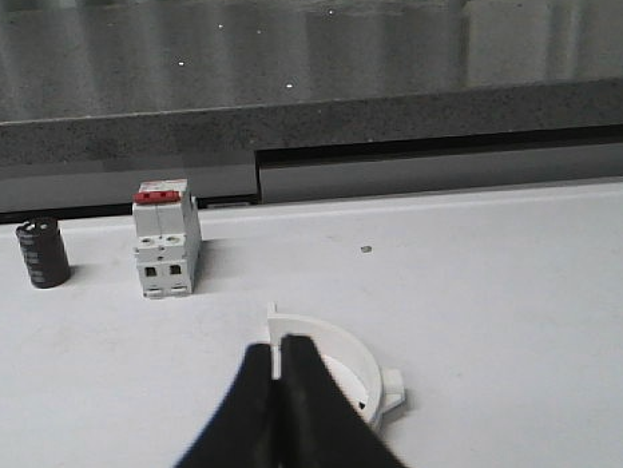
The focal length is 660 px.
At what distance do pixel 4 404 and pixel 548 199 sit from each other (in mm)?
446

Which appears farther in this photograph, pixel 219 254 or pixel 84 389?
pixel 219 254

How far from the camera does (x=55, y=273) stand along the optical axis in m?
0.49

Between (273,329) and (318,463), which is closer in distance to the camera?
(318,463)

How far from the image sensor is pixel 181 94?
58.5cm

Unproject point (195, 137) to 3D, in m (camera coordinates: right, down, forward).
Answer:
(-0.098, -0.082, 0.552)

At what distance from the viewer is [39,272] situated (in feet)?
1.60

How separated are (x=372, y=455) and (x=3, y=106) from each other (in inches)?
23.25

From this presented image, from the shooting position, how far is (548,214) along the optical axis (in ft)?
1.81

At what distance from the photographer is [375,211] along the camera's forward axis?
0.57 metres

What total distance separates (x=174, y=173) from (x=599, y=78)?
1.191 ft

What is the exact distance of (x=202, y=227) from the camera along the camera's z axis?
0.56 meters

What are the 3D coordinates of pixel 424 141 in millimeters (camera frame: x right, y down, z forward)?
(101, -83, 594)

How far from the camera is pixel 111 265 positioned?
520 mm

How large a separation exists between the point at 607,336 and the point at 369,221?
0.676 ft

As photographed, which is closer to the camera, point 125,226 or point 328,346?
point 328,346

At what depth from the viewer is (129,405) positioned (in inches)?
15.01

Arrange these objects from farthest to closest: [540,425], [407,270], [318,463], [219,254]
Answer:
[219,254]
[407,270]
[540,425]
[318,463]

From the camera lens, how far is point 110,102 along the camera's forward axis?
1.878ft

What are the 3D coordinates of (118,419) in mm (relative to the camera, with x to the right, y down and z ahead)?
(-110, 105, 373)

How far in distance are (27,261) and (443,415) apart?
1.044 feet

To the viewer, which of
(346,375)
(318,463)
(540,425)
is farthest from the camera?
(346,375)

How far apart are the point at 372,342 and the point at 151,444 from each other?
0.482 ft
